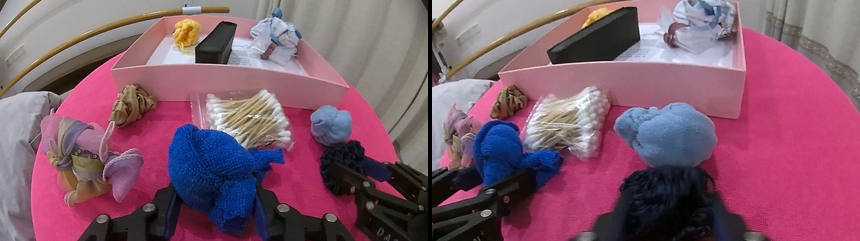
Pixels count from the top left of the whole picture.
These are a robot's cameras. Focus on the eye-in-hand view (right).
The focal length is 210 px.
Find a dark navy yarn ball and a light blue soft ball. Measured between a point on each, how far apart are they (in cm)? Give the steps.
Dark navy yarn ball: at (671, 207), depth ≈ 9.7 cm
Light blue soft ball: at (671, 136), depth ≈ 11.3 cm
Offset across the image ≈ 3.4 cm
Depth offset = 11.3 − 9.7 = 1.6 cm
Distance = √(offset across the image² + depth offset²) = √(3.4² + 1.6²) = 3.8 cm
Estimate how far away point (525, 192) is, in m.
0.124
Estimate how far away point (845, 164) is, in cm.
12.4
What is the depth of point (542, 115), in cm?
15.5
